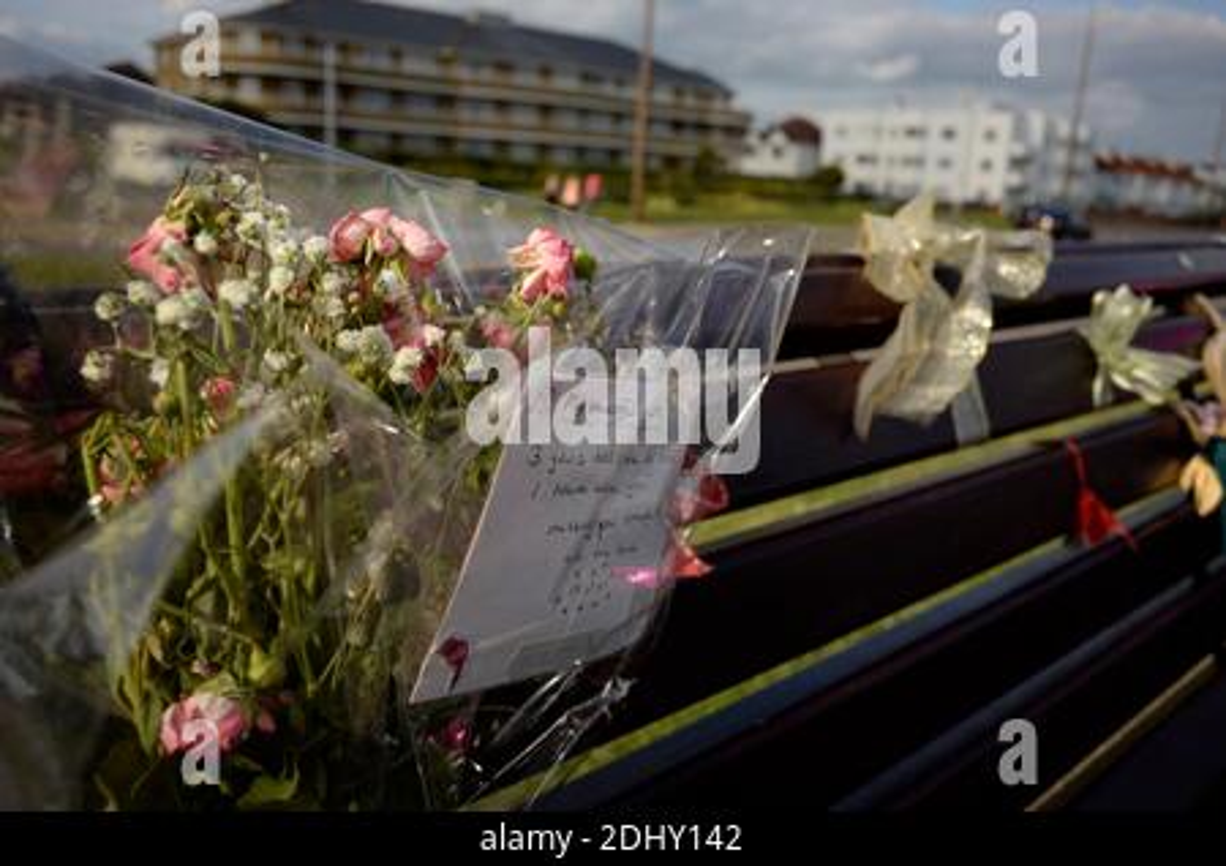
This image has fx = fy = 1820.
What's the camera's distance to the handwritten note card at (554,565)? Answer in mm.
879

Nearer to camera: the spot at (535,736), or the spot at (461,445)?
spot at (461,445)

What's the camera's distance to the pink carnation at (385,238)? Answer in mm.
842

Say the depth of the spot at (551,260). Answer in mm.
884

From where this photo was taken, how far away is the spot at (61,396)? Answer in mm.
804

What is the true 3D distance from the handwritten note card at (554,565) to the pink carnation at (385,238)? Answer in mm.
176

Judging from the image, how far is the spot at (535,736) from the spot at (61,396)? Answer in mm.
305

